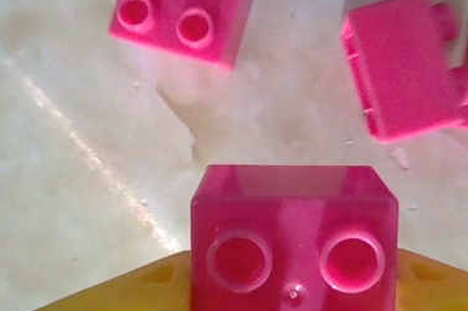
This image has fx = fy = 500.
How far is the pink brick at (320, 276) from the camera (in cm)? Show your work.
Physical span ≈ 2.9 cm
Opposite edges: (193, 275), (396, 278)
Apparent span = √((396 − 193)² + (278 − 275)²) = 203 px
Depth = focal length × physical span ÷ apparent span = 500 × 2.9 ÷ 203 = 7.1 cm
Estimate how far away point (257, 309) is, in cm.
6.9
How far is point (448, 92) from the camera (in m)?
0.11
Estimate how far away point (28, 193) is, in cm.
14.9
